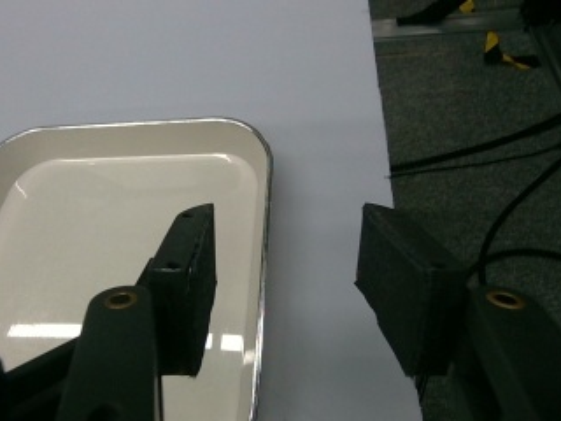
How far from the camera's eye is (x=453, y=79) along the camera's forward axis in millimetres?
1039

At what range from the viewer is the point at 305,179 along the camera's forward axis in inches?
7.07

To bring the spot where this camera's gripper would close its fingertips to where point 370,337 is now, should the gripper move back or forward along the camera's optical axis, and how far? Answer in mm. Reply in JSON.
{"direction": "forward", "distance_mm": 29}

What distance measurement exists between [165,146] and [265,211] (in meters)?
0.073

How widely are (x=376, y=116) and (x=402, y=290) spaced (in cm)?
13.4

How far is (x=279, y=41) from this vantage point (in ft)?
0.757

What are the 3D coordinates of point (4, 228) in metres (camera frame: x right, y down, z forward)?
(-0.138, 0.009, 0.180)

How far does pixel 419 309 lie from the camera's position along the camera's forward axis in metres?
0.073

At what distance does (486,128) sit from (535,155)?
4.72 inches

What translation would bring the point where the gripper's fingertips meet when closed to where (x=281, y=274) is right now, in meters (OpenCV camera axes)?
(-0.001, 0.020, 0.045)

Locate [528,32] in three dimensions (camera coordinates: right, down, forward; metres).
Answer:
(0.687, -0.496, 1.100)

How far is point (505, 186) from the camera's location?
870 mm

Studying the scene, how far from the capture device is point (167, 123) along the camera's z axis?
18.1 cm

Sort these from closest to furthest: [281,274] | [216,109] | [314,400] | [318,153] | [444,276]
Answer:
[444,276] → [314,400] → [281,274] → [318,153] → [216,109]

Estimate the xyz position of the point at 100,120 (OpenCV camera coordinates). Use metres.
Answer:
(-0.104, -0.052, 0.212)

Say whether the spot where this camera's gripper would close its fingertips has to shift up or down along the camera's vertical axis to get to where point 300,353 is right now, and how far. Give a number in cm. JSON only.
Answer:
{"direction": "down", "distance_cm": 4.6}

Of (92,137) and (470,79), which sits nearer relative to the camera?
(92,137)

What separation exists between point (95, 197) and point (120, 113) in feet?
0.187

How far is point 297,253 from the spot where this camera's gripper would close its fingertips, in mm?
50

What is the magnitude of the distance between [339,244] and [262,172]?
46 millimetres

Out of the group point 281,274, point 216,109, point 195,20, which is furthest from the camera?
point 195,20

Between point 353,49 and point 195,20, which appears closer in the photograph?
point 353,49

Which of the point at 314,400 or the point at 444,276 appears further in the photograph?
the point at 314,400

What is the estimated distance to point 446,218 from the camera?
844mm

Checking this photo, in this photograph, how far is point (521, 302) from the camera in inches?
2.68

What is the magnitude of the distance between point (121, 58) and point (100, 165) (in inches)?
3.40

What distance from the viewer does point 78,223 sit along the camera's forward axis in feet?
0.585
